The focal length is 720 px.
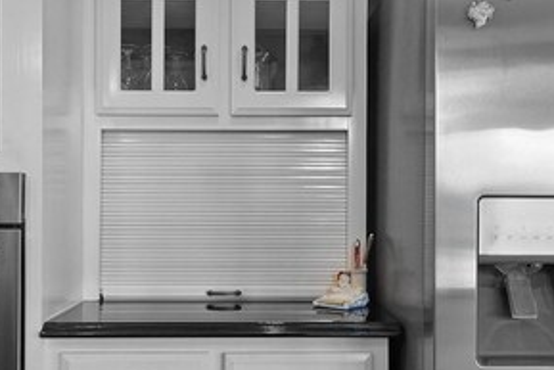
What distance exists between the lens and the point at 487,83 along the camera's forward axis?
1.52m

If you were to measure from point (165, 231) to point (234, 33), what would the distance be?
648mm

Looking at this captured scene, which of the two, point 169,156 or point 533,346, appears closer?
point 533,346

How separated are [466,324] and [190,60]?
3.80 ft

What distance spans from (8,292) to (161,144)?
74 centimetres

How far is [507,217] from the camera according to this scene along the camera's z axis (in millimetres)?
1512

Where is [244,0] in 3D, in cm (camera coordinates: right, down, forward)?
(-10, -55, 218)

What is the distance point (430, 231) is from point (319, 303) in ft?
1.95

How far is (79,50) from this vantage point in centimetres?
214

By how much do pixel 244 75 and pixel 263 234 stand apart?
1.65 ft

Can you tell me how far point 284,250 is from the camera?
2280mm

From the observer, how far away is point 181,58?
219 cm

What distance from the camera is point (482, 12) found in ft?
4.96

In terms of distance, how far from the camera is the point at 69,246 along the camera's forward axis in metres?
2.05

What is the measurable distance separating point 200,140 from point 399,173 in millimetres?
700

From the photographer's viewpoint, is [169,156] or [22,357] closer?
[22,357]

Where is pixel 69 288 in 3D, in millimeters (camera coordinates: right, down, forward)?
(-591, 295, 2047)

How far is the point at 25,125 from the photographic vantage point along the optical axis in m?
1.71

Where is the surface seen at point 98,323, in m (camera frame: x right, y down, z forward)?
(-0.44, 0.34, 1.79)

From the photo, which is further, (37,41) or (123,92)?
(123,92)

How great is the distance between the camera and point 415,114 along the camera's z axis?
1686 mm
